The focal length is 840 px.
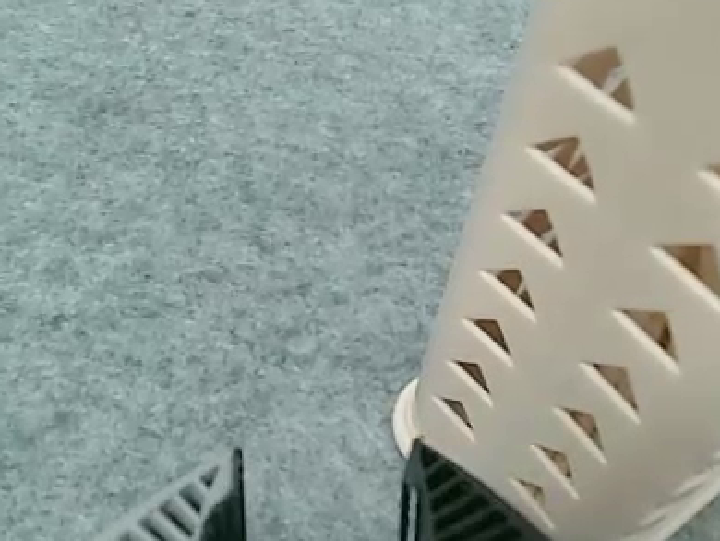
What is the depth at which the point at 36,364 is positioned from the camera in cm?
19.4

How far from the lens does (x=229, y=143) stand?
25.0 centimetres

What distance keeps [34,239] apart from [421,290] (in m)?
0.104

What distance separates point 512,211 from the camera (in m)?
0.132

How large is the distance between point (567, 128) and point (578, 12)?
1.6 centimetres

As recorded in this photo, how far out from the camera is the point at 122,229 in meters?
0.223

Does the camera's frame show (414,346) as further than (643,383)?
Yes

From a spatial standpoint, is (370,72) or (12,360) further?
(370,72)

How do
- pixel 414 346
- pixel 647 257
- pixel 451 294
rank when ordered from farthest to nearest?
pixel 414 346 > pixel 451 294 > pixel 647 257

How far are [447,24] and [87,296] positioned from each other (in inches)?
6.57

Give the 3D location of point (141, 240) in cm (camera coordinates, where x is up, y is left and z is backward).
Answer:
(0.8, 5.8, -22.2)

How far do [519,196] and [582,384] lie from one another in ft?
0.106

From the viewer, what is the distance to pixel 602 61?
4.20 inches

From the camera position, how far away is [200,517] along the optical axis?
0.358 feet

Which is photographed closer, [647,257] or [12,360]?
[647,257]

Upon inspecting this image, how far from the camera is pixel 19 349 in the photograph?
195 mm

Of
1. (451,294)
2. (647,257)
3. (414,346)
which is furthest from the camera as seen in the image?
(414,346)

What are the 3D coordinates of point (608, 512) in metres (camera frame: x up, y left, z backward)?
(-0.042, -0.043, -0.147)

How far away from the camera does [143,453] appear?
0.609ft

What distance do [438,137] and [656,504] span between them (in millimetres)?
156

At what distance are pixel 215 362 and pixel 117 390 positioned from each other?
0.024 metres

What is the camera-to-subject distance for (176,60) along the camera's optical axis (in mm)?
268

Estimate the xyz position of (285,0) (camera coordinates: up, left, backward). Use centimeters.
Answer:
(9.3, 2.6, -29.7)
